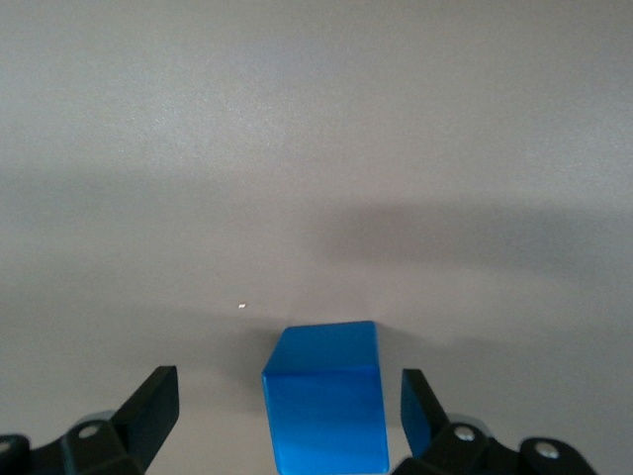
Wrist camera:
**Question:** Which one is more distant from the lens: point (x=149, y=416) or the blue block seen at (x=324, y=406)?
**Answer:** blue block seen at (x=324, y=406)

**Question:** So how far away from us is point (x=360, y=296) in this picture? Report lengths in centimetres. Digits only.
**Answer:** 19.5

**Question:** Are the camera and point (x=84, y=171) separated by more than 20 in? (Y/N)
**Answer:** N

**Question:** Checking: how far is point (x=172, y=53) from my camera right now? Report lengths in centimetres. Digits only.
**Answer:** 18.5

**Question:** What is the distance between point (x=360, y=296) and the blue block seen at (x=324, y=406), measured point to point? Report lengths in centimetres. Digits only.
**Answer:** 5.9

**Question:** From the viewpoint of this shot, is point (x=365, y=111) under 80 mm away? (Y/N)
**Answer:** N

